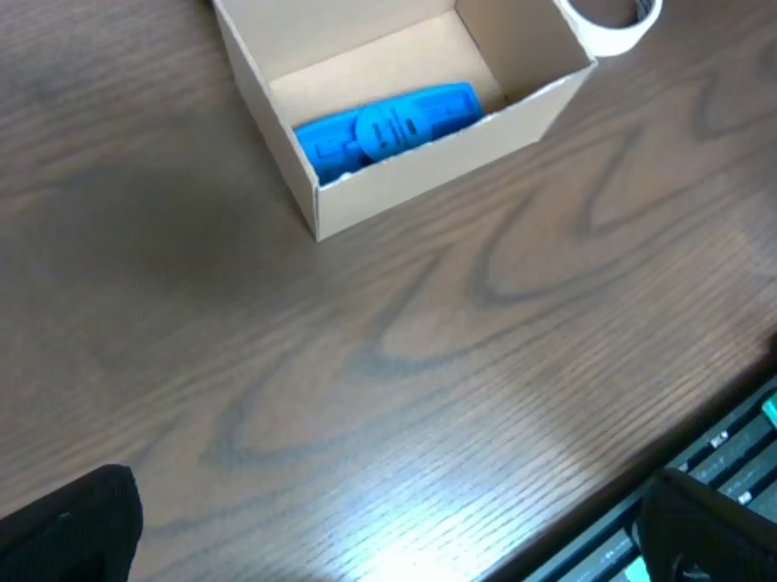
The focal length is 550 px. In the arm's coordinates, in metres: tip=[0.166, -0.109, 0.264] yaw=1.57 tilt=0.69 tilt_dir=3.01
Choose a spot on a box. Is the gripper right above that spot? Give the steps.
Box: pixel (327, 56)
Going straight down, the gripper lands at: (339, 447)
Gap right in the image ≈ -0.018 m
Gap up in the image ≈ 0.290 m
Image right, in the arm's axes = (cos(yaw), sin(yaw)) = (cos(1.57), sin(1.57)) = (0.001, 1.000)
Image up, in the arm's axes = (-sin(yaw), cos(yaw)) = (-1.000, 0.001)
Move = gap right · image right + gap up · image up = -0.018 · (0.001, 1.000) + 0.290 · (-1.000, 0.001) = (-0.290, -0.018) m
New position = tip + move = (0.166, -0.109) + (-0.290, -0.018) = (-0.124, -0.127) m
Distance to move = √((-0.290)² + (-0.018)²) = 0.291 m
Lined up (within 0.02 m)? 0.291 ≥ 0.02, so no
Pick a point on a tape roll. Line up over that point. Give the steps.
Tape roll: pixel (607, 41)
Going straight down, the gripper lands at: (339, 447)
Gap right in the image ≈ 0.201 m
Gap up in the image ≈ 0.312 m
Image right, in the arm's axes = (cos(yaw), sin(yaw)) = (cos(1.57), sin(1.57)) = (0.001, 1.000)
Image up, in the arm's axes = (-sin(yaw), cos(yaw)) = (-1.000, 0.001)
Move = gap right · image right + gap up · image up = 0.201 · (0.001, 1.000) + 0.312 · (-1.000, 0.001) = (-0.312, 0.201) m
New position = tip + move = (0.166, -0.109) + (-0.312, 0.201) = (-0.146, 0.092) m
Distance to move = √((-0.312)² + 0.201²) = 0.371 m
Lined up before the move (within 0.02 m)? 0.371 ≥ 0.02, so no
